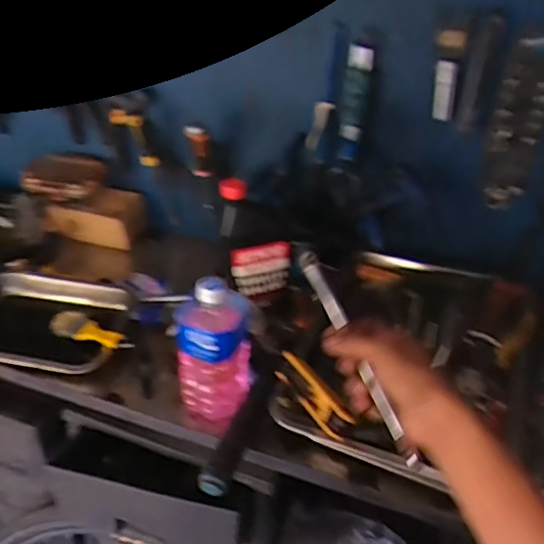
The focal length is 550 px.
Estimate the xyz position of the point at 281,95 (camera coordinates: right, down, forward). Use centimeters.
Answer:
(1.5, -28.4, 89.2)

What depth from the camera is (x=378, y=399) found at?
0.52m

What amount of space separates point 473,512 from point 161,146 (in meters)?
0.81

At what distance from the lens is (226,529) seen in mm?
801

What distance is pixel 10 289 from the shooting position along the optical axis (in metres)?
0.93

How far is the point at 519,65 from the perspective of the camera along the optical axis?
72.5 cm

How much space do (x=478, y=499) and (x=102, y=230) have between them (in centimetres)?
81.4

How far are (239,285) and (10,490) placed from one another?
623 mm

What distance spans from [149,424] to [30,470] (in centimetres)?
34.7

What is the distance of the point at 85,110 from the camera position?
1.02 m

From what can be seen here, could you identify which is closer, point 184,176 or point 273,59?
point 273,59

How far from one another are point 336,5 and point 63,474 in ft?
2.68

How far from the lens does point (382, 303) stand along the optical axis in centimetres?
75.7

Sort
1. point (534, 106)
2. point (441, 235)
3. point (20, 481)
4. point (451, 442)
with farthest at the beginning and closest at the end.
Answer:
1. point (20, 481)
2. point (441, 235)
3. point (534, 106)
4. point (451, 442)

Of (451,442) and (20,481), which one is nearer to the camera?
(451,442)

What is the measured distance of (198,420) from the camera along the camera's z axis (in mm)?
758

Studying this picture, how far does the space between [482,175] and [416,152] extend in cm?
10.2

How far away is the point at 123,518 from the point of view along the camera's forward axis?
0.86 metres

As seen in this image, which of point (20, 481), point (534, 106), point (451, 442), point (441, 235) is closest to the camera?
point (451, 442)

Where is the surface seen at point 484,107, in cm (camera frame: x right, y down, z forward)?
(29.5, -22.8, 76.7)

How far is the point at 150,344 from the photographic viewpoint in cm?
89.3

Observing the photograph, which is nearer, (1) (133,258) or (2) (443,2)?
(2) (443,2)

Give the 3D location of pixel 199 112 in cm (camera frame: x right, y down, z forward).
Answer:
(-12.7, -27.8, 96.3)
